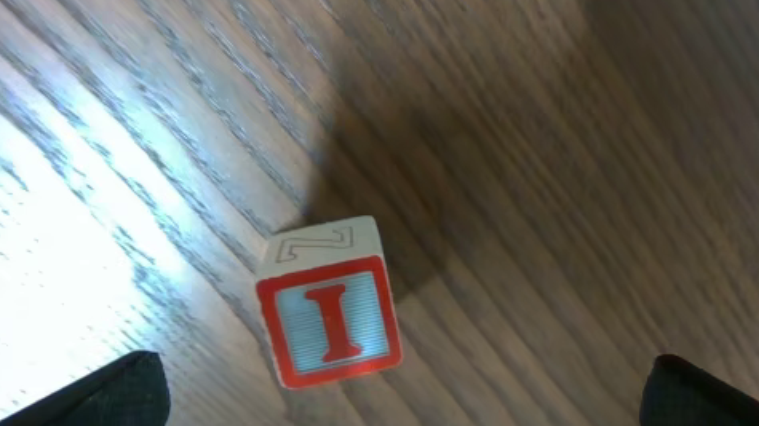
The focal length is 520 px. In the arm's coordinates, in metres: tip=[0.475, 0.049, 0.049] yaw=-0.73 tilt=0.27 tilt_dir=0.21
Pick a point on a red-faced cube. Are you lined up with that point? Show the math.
Red-faced cube: at (323, 281)
Spot straight below the gripper: (377, 312)
Offset right in the picture ≈ -0.013 m
Offset up in the picture ≈ 0.009 m
Picture right, in the arm's axes = (cos(yaw), sin(yaw)) = (cos(-0.73), sin(-0.73)) = (0.745, -0.667)
Picture up, in the arm's axes = (-sin(yaw), cos(yaw)) = (0.667, 0.745)
Move = offset right × picture right + offset up × picture up = -0.013 × (0.745, -0.667) + 0.009 × (0.667, 0.745) = (-0.004, 0.015) m
Target = tip + move = (0.475, 0.049) + (-0.004, 0.015) = (0.471, 0.064) m
Distance to move = √((-0.004)² + 0.015²) = 0.016 m
Lined up (within 0.02 m)? 0.016 < 0.02, so yes
